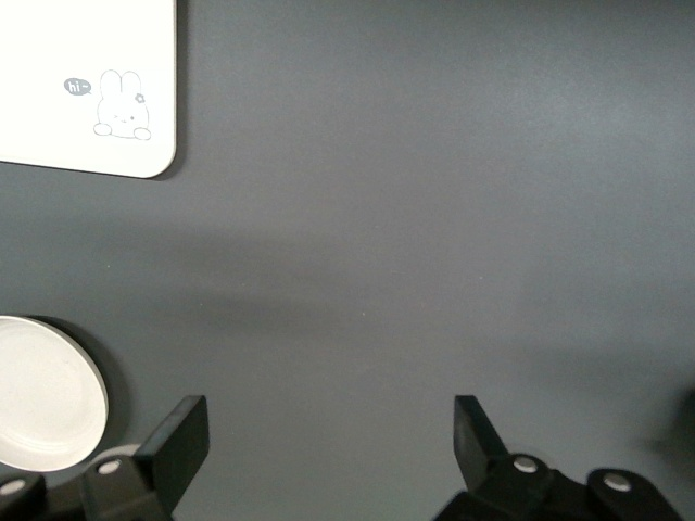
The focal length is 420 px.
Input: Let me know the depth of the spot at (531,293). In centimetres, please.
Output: In this image, the depth of the spot at (531,293) is roughly 42.5 cm.
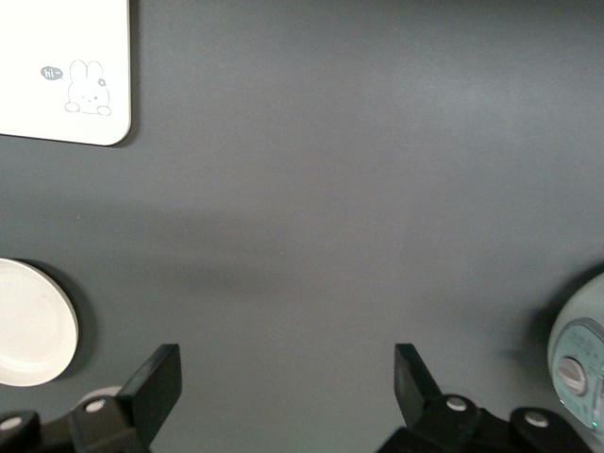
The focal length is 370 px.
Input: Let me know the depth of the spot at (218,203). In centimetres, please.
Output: In this image, the depth of the spot at (218,203) is roughly 47.6 cm.
